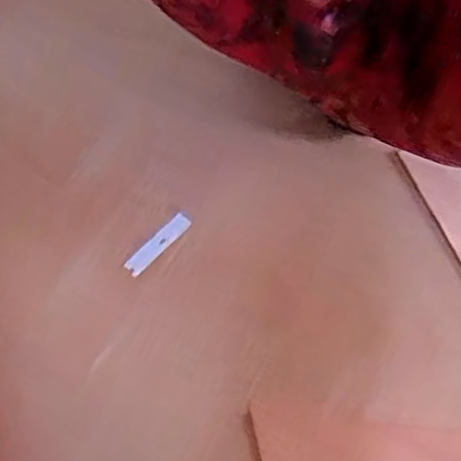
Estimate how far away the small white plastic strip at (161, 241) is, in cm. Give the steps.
Endpoints: (128, 272), (187, 216)
True span ≈ 5.8 cm
Apparent span = sqrt((187 - 128)^2 + (272 - 216)^2) = 81 px
Focal length ≈ 630 px
Distance from the camera = focal length * true span / apparent span = 630 * 5.8 / 81 = 45.1 cm
